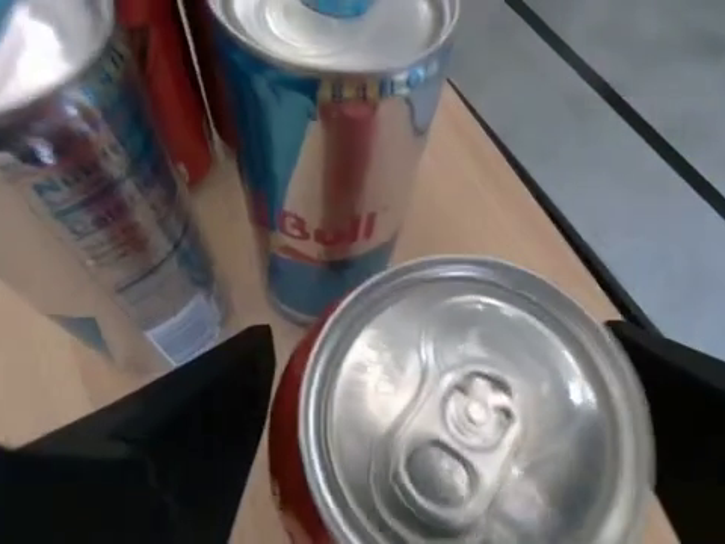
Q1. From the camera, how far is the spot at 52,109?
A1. 84 mm

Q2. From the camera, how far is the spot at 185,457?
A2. 72 mm

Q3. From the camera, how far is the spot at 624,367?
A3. 78 mm

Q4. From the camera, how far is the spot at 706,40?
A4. 1822 mm

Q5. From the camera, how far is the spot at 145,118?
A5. 106 mm

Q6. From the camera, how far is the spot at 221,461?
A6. 83 mm

